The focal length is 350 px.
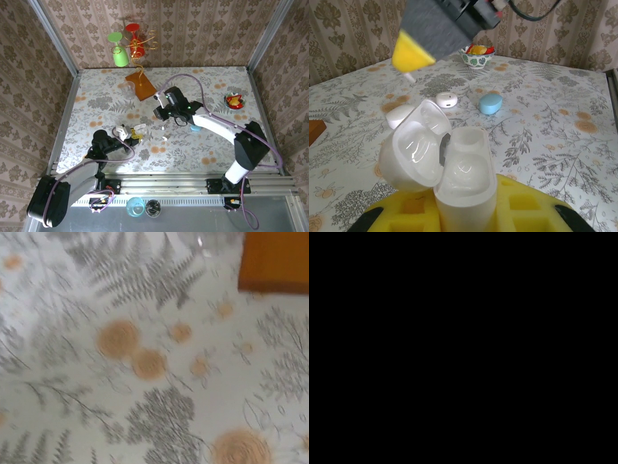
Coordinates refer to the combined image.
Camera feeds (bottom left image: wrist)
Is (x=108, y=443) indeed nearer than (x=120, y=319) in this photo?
Yes

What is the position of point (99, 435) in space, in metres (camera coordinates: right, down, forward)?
(-0.045, 0.072, 0.279)

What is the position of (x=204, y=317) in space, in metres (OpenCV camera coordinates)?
(0.044, -0.026, 0.312)

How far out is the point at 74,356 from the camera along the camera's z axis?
1.052 ft

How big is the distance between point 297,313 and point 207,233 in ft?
0.347

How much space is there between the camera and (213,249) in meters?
0.340

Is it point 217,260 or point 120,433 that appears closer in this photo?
point 120,433

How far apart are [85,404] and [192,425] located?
0.094 metres

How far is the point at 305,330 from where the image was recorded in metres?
0.286

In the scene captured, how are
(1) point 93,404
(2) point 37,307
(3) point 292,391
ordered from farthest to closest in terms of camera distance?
1. (2) point 37,307
2. (1) point 93,404
3. (3) point 292,391

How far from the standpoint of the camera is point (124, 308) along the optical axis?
335mm

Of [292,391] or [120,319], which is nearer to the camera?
[292,391]

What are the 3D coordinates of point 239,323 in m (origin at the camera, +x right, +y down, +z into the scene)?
(0.072, -0.020, 0.302)

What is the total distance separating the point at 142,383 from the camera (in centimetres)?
29.4

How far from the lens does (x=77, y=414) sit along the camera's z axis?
0.959ft

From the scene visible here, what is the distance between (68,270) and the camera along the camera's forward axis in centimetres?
37.5

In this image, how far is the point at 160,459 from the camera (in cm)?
25.9

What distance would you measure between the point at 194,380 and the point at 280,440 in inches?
3.11

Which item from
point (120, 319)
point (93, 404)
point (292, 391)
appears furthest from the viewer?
point (120, 319)

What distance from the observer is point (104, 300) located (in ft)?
1.132

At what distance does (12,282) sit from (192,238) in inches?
7.92

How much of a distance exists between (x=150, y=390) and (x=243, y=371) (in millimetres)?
76

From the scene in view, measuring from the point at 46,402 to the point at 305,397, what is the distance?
0.213 meters
